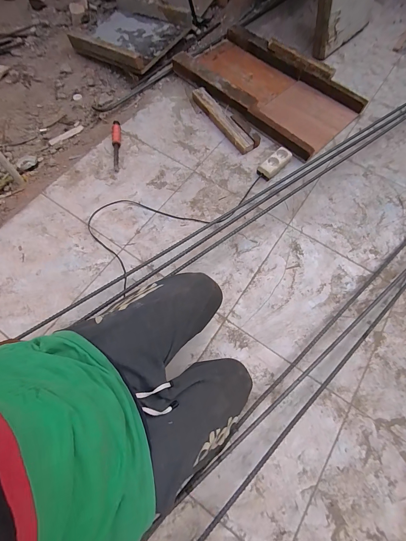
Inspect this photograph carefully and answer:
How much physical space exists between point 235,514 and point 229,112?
4.209 ft

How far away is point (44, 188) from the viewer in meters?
0.958

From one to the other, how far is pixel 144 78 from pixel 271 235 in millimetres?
944

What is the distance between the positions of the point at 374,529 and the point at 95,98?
176.3 centimetres

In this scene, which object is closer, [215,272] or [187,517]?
[187,517]

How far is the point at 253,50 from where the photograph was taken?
120.8 centimetres

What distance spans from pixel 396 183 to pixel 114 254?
1069 mm

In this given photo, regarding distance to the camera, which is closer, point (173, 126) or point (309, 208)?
point (309, 208)

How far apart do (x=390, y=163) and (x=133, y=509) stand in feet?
4.300

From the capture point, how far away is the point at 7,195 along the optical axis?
0.981 m

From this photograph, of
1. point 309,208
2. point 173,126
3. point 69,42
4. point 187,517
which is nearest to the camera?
point 187,517

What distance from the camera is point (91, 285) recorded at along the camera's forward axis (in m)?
0.822

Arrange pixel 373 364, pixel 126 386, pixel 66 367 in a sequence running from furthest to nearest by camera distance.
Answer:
pixel 373 364 > pixel 126 386 > pixel 66 367

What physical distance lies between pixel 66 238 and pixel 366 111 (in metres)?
1.314

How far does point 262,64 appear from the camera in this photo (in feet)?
3.946

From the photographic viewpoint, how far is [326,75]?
1128 millimetres

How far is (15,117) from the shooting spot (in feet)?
3.903

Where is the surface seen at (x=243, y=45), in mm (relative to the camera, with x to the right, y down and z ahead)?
(186, -1040, 1228)

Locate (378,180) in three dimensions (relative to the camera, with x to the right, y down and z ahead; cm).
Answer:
(66.6, -34.0, 101.1)

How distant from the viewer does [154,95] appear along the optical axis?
115.0 centimetres

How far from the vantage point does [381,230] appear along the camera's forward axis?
92.3cm

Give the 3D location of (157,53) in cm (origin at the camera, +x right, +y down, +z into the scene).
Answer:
(-21.1, -100.6, 123.7)
